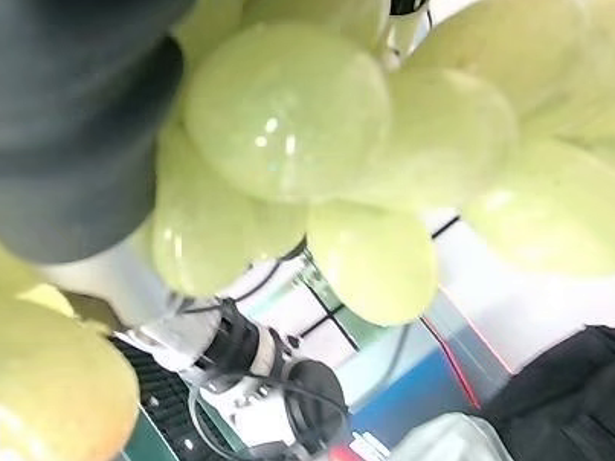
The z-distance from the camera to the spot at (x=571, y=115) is 9 centimeters.
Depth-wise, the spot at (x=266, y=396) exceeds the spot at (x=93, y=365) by 34 centimeters.
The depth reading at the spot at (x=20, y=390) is 7 centimeters.
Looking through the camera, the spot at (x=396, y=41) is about 10 centimeters away.
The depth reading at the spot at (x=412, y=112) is 7 centimeters.
